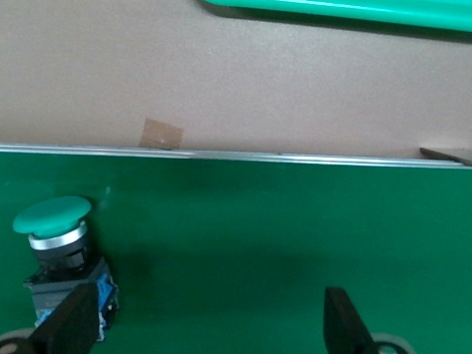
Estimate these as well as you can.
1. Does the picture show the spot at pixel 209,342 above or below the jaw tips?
The spot at pixel 209,342 appears below the jaw tips in the picture.
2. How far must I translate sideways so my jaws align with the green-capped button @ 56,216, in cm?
8.7 centimeters to the left to line up with the green-capped button @ 56,216.
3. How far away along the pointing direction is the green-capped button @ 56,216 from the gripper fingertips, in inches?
Approximately 1.8 inches.
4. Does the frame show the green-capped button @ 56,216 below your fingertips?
No.
